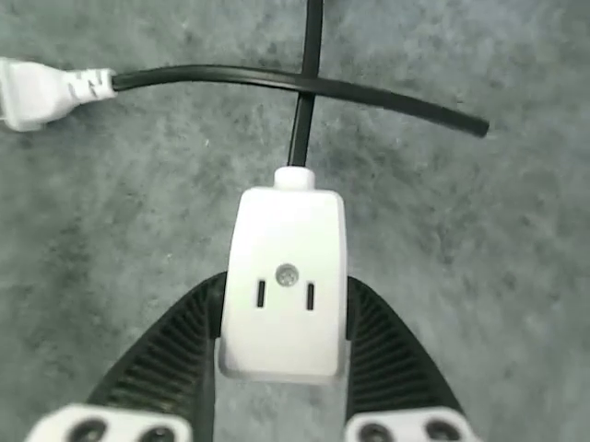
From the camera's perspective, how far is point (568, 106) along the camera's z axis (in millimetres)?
153

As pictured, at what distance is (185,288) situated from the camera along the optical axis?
6.69 inches

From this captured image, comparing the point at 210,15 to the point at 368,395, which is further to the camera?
the point at 210,15

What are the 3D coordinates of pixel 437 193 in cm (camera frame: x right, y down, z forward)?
(5.2, -1.1, 16.1)

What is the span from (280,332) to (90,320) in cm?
10.7

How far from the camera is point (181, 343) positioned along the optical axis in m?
0.096

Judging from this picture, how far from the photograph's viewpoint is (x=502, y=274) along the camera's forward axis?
0.169 metres

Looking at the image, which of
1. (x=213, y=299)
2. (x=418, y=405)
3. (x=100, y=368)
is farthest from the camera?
(x=100, y=368)

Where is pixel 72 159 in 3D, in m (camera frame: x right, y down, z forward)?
(-0.087, -0.023, 0.157)

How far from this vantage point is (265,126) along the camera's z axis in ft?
0.506

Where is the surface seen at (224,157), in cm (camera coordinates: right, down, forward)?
(-3.0, -2.4, 15.7)

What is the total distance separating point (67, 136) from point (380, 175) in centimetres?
11.8

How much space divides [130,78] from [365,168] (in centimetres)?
8.8

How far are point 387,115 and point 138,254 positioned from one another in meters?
0.111

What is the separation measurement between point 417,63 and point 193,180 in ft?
0.305

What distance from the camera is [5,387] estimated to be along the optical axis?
182mm

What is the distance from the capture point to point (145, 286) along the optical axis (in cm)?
17.0

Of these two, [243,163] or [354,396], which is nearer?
[354,396]

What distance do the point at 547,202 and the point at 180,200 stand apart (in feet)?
0.466

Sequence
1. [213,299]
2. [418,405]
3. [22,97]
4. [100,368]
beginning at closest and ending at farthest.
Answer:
[418,405] → [213,299] → [22,97] → [100,368]

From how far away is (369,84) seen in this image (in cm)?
15.1

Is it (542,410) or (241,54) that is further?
(542,410)

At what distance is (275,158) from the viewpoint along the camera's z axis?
15.7 centimetres
